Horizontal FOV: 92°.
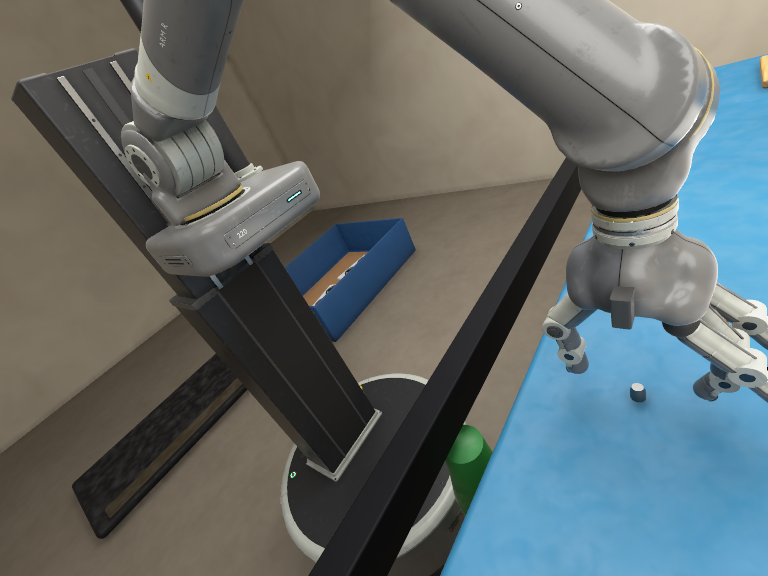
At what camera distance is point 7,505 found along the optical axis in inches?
81.06

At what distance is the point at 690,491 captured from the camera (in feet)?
1.144

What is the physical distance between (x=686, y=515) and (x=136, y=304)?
368.3 cm

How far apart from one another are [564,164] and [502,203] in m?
1.643

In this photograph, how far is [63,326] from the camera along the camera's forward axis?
280.2cm

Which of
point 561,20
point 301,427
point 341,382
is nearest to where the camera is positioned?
point 561,20

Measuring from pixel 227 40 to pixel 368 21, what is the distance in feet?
9.107

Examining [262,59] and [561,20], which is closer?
[561,20]

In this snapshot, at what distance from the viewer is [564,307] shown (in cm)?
39.4

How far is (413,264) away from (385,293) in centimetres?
30.7

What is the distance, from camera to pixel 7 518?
196.5 centimetres

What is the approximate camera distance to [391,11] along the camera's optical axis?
255.1cm

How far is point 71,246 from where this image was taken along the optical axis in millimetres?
2813

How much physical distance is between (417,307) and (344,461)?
1080mm

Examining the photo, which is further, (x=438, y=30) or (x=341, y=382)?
(x=341, y=382)

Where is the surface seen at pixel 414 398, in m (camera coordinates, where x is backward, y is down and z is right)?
(-1.197, 0.356, 0.098)

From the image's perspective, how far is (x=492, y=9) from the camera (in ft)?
0.802

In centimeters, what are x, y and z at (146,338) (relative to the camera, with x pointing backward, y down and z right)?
(-322.3, 43.8, -205.8)

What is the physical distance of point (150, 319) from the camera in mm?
3238

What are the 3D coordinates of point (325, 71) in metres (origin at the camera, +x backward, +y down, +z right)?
(-3.142, -1.829, -0.494)

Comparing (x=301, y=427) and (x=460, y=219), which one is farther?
(x=460, y=219)

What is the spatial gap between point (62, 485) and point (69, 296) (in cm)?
144.2

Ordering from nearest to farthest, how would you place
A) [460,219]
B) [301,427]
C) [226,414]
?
[301,427]
[226,414]
[460,219]
